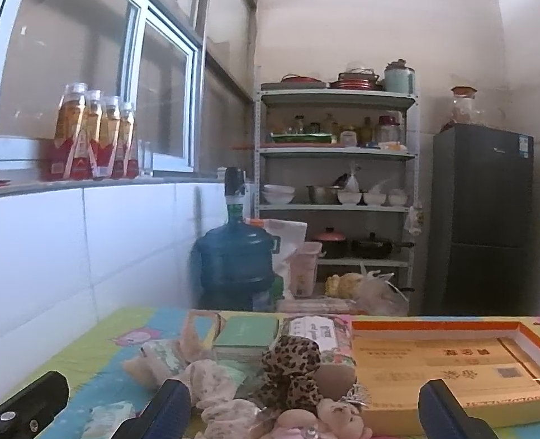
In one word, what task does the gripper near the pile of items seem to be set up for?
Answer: Sorting
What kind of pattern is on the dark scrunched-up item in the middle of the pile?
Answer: It has a leopard-like spotted pattern.
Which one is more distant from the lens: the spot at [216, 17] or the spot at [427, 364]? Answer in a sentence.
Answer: Comparing the spot at [427, 364] and the spot at [216, 17], the more distant object is the spot at [216, 17].
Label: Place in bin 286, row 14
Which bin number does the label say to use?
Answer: The label says to use bin 286.
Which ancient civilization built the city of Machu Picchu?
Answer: Machu Picchu was built by the Inca.
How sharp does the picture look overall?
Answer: Slightly soft and grainy
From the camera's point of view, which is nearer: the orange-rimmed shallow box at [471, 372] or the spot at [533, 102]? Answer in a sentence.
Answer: Of the orange-rimmed shallow box at [471, 372] and the spot at [533, 102], the shallower in depth is the orange-rimmed shallow box at [471, 372].
